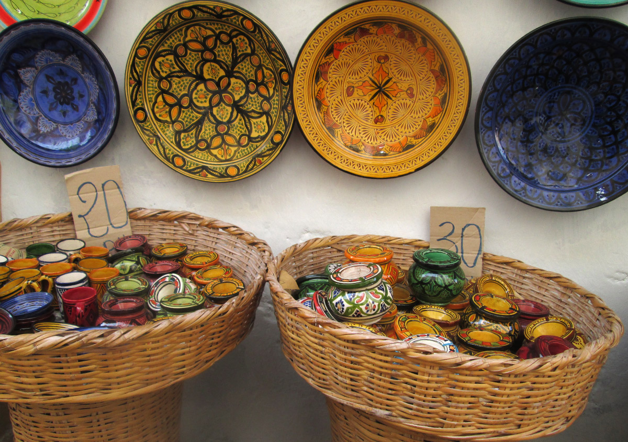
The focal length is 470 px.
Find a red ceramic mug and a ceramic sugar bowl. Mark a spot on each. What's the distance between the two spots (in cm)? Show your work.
Red ceramic mug: at (80, 306), depth ≈ 73.3 cm
Ceramic sugar bowl: at (359, 293), depth ≈ 68.7 cm
Gap across the image ≈ 43.0 cm
Depth gap = 73.3 − 68.7 = 4.6 cm
Straight-line distance = √(gap across the image² + depth gap²) = √(43.0² + 4.6²) = 43.2 cm
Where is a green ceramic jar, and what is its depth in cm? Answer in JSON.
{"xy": [436, 276], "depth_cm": 75.5}
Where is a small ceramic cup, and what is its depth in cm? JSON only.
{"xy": [35, 278], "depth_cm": 80.8}
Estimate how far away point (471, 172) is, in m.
0.91
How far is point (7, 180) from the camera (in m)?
1.09
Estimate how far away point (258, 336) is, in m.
1.09
